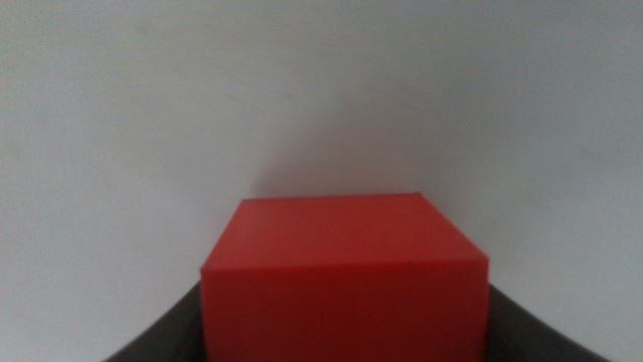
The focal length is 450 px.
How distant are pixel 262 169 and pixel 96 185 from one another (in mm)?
46

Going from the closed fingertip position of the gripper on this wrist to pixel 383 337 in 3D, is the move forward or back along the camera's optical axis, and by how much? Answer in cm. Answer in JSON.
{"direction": "back", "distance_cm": 3.4}

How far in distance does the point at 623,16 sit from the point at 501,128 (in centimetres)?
4.7

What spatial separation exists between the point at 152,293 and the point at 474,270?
0.311 ft

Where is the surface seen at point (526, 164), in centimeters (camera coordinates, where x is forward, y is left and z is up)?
(13.8, -6.2, 0.5)

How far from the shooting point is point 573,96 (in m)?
0.135

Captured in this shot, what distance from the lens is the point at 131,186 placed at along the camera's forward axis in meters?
0.129

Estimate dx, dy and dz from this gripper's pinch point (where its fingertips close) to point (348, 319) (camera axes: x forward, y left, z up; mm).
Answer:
(-34, -1, 5)

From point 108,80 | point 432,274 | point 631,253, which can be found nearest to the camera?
point 432,274

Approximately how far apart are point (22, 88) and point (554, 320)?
0.567ft

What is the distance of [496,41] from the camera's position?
130 mm

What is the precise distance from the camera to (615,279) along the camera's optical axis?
149 millimetres

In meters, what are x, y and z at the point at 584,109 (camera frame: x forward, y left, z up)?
(0.136, -0.078, 0.021)

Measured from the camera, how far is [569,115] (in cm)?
13.6

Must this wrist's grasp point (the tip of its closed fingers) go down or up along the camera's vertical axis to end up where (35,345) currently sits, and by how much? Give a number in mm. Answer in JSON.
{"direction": "down", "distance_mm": 18}

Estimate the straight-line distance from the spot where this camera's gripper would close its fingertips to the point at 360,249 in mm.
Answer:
33

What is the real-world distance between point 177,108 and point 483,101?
0.087 m

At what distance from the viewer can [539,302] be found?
14.8cm

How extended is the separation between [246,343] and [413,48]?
89 mm

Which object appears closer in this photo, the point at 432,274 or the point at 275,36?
the point at 432,274

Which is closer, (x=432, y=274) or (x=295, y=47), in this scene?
(x=432, y=274)

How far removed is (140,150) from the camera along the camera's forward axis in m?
0.128

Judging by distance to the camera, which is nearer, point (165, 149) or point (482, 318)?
point (482, 318)

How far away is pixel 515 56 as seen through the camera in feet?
0.430

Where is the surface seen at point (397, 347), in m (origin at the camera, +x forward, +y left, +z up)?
(0.086, -0.014, -0.031)

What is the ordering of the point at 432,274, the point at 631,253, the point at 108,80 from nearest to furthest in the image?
the point at 432,274 < the point at 108,80 < the point at 631,253

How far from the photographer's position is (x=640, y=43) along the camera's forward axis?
13.3cm
